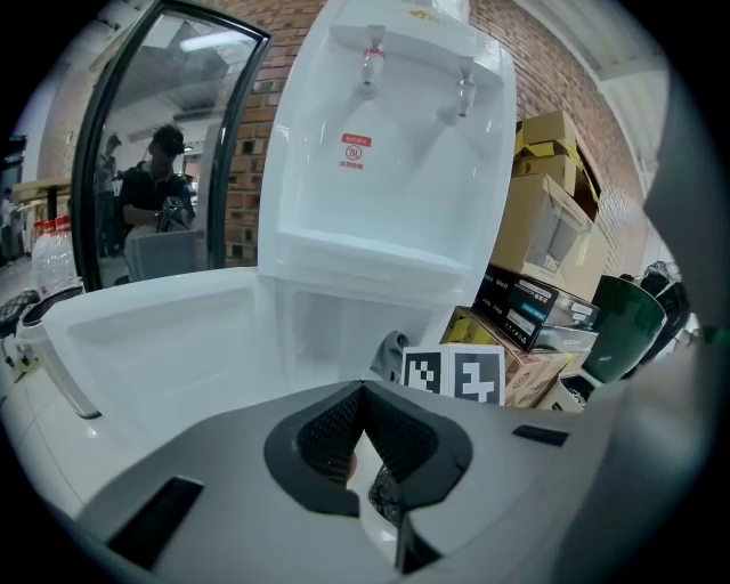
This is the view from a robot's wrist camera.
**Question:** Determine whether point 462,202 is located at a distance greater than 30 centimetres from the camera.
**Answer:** no

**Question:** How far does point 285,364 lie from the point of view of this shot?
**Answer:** 27.3 centimetres

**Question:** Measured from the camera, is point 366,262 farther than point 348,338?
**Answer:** no

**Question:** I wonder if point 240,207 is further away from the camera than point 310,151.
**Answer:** yes

